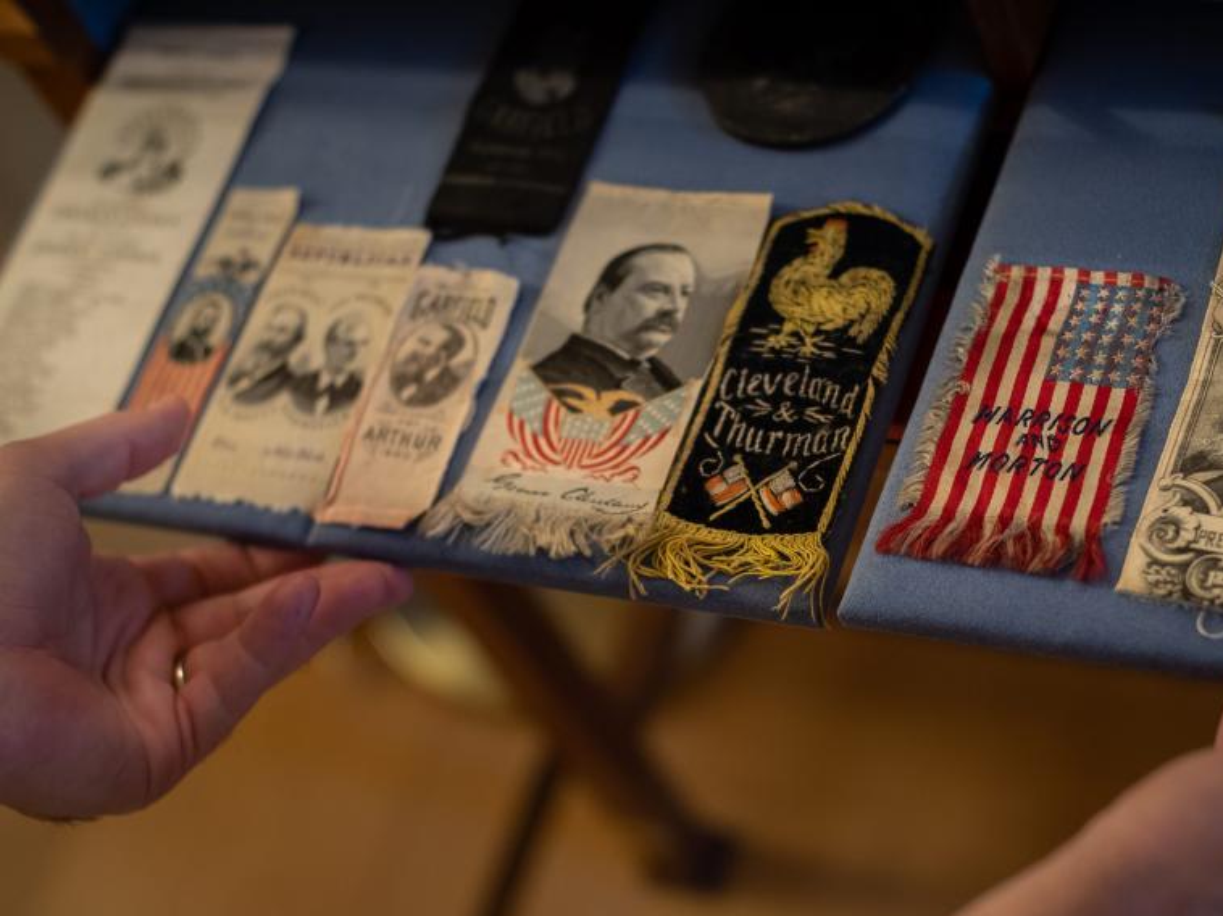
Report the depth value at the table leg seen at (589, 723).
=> I'd estimate 1.43 m.
